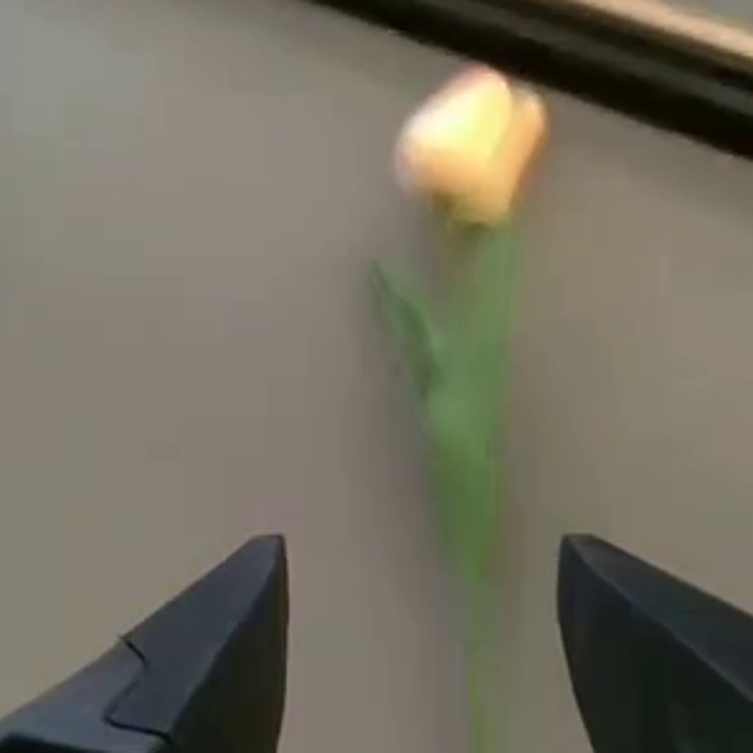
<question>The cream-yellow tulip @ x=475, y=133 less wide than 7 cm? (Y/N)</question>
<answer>Y.</answer>
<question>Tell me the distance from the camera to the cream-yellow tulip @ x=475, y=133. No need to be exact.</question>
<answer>23 cm.</answer>
